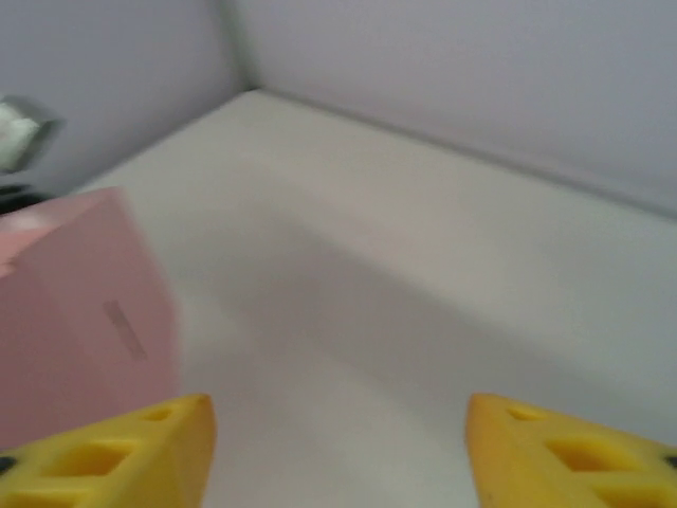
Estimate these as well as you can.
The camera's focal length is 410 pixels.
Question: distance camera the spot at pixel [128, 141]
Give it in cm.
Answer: 76.7

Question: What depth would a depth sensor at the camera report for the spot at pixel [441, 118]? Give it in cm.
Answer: 61.9

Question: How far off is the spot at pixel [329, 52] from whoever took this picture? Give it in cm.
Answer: 69.2

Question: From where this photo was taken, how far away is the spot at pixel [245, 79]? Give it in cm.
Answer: 87.7

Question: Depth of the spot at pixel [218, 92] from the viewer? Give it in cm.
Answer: 85.6

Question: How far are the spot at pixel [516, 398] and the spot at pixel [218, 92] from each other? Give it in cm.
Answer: 79.6

